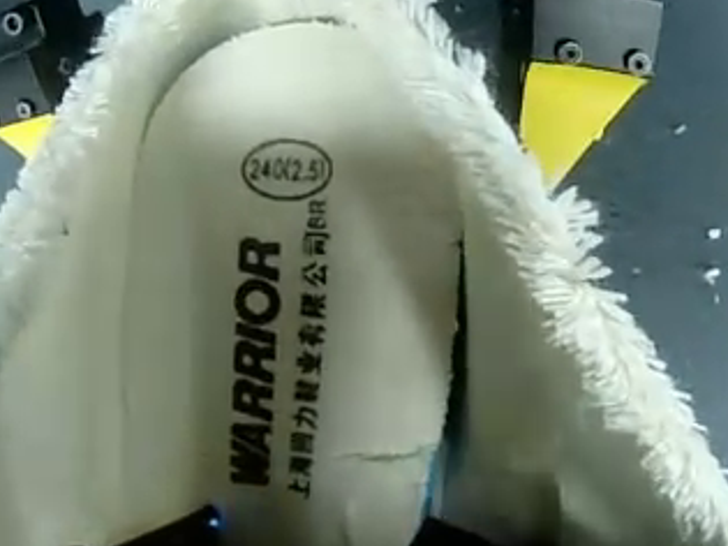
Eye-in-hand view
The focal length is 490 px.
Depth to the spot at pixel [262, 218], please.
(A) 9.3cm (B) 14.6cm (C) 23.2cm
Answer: A
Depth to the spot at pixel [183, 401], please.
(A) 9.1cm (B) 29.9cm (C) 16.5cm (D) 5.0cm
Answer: A
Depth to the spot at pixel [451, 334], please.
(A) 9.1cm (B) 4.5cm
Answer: A
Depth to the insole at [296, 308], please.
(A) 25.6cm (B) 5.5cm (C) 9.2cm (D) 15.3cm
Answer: C
